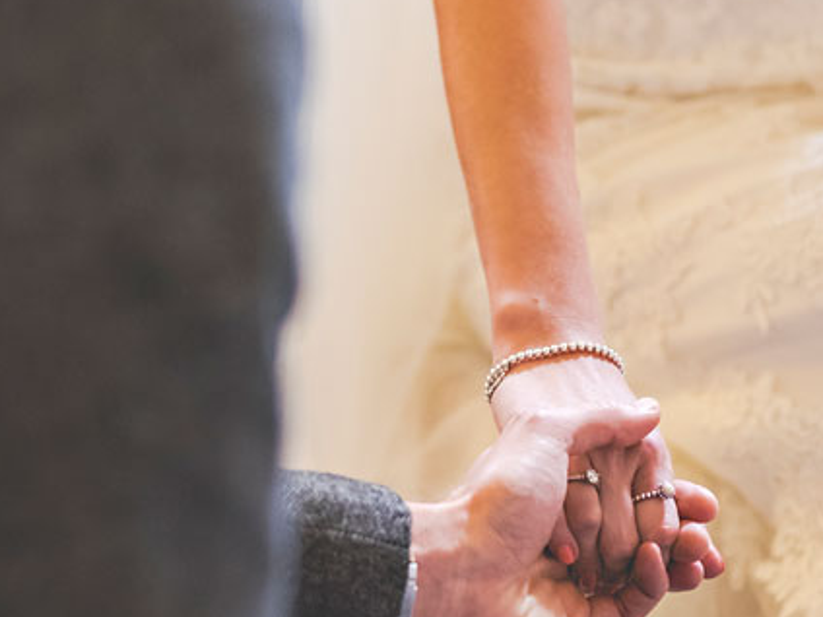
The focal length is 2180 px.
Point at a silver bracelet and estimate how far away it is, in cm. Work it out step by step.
Pixel: (548, 354)
Edge pixels: (488, 373), (614, 350)
Apparent size = √((614 − 488)² + (373 − 350)²) = 128 px
Physical size ≈ 7.5 cm
Distance from the camera = focal length × physical size / apparent size = 2180 × 7.5 / 128 = 127.7 cm
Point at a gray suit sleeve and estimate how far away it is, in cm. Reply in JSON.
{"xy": [344, 569], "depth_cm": 109.1}
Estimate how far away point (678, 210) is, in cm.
144.1
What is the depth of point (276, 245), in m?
0.751
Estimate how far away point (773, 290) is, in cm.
136.5
